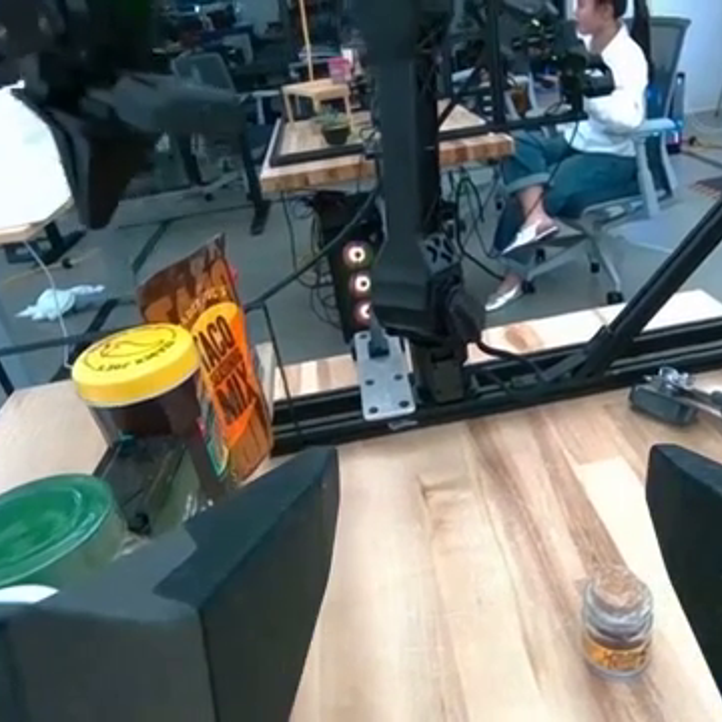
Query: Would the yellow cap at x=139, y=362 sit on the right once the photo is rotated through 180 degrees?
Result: yes
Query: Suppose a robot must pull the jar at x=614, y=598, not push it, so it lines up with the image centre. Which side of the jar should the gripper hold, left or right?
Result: left
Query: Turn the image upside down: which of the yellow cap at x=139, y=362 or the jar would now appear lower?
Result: the yellow cap
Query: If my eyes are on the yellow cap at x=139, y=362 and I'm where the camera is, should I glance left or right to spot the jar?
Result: right
